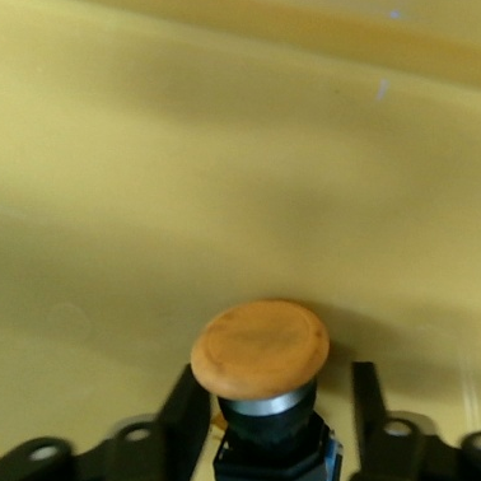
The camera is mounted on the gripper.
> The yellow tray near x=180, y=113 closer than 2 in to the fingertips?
No
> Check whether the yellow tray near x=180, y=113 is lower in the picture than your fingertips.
No
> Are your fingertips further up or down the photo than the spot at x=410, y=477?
Up
